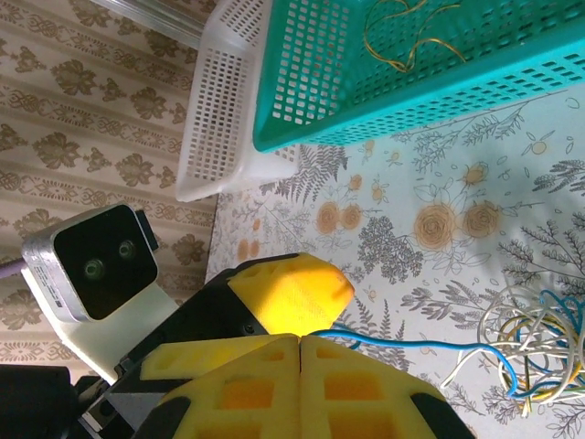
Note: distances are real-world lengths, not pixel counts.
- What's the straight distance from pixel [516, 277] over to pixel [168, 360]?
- around 236 millimeters
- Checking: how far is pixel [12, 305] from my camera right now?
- around 596 millimeters
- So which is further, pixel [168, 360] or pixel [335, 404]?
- pixel [168, 360]
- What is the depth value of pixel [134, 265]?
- around 166 millimeters
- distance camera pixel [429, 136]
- around 332 millimeters
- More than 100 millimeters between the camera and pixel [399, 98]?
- yep
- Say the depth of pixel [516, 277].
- around 249 millimeters
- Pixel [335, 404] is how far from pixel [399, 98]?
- around 208 millimeters
